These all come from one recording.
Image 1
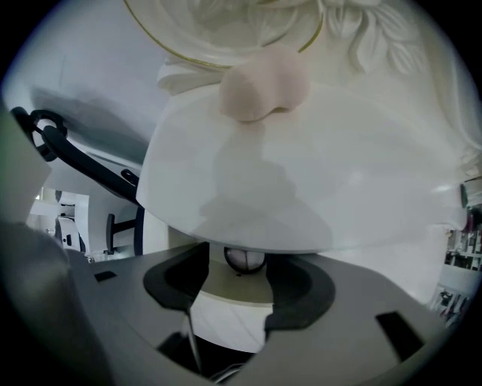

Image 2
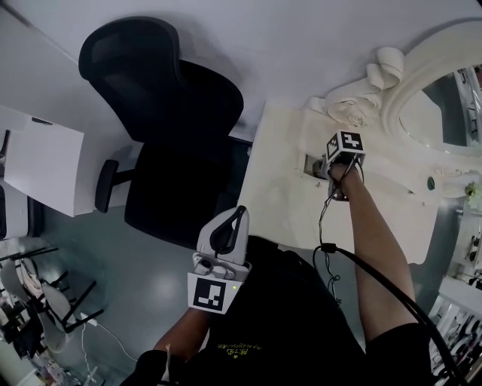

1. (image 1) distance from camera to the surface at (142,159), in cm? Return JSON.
{"result_cm": 40.2}
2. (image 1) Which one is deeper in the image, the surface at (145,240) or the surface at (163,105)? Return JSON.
{"result": "surface at (145,240)"}
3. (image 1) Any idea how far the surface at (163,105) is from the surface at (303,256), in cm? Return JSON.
{"result_cm": 26.8}
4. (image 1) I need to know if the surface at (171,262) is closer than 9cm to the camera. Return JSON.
{"result": true}
